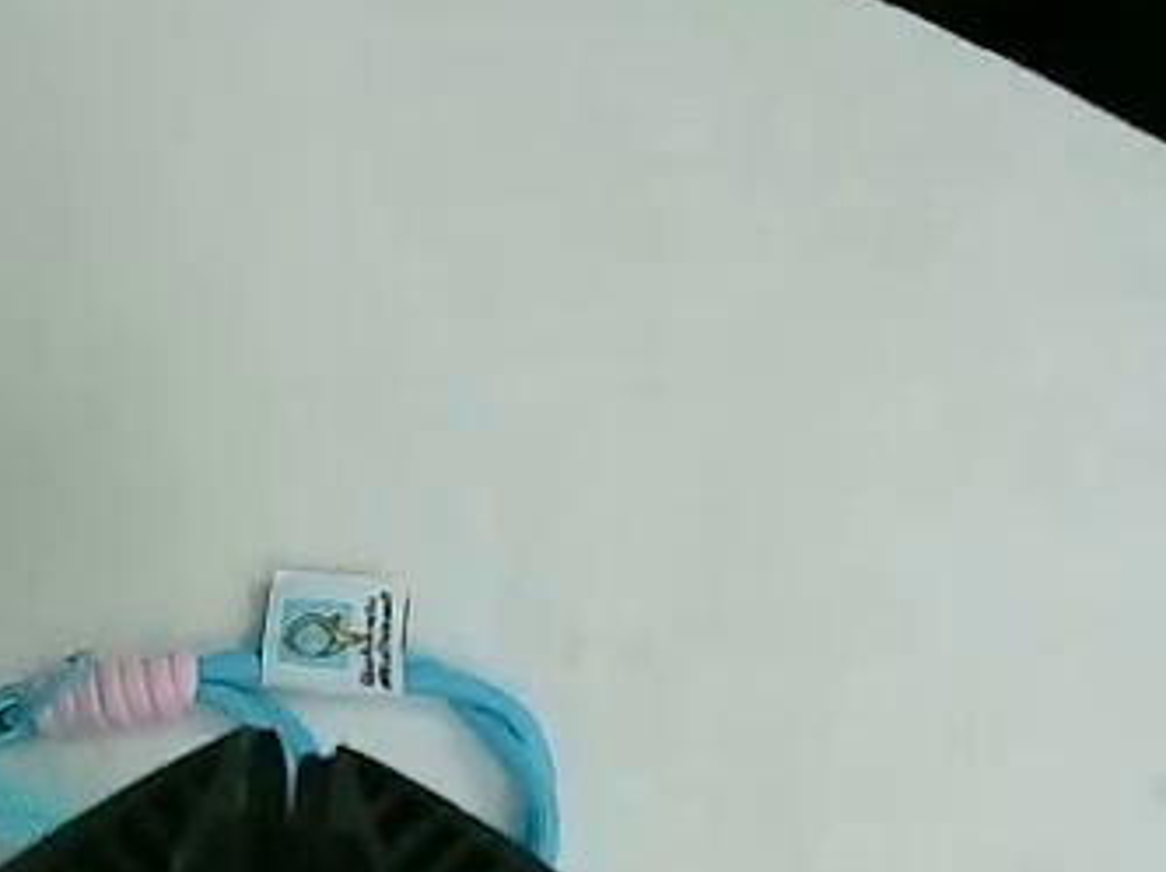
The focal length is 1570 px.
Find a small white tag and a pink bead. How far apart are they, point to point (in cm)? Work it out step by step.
Small white tag: at (337, 632), depth: about 32.8 cm
Pink bead: at (134, 691), depth: about 32.4 cm
Gap across the image: about 4.3 cm
Depth gap = 32.8 - 32.4 = 0.4 cm
Straight-line distance = sqrt(gap across the image^2 + depth gap^2) = sqrt(4.3^2 + 0.4^2) = 4.3 cm
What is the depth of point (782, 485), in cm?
33.9
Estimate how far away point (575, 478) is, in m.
0.341
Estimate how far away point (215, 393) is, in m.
0.352
